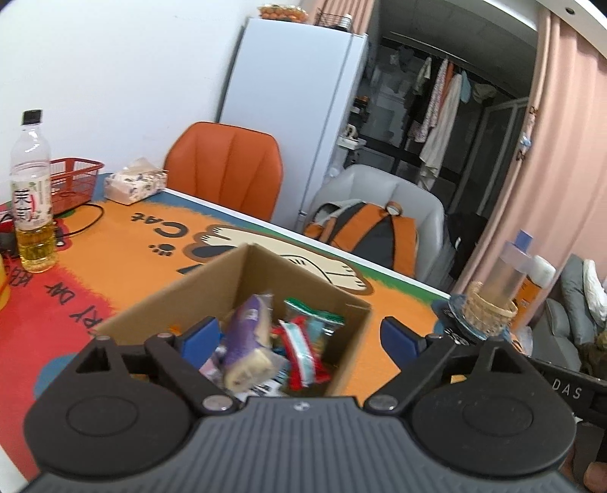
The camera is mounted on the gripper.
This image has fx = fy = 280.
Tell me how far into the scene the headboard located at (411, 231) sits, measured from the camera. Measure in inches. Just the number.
Not visible.
what's the real distance the point at (151, 317) to the cardboard box located at (265, 280)
Measure in inches. Just the number.
5.6
Where along the depth axis is the point at (150, 303), counting from the camera, in inches? Just the number.
7.6
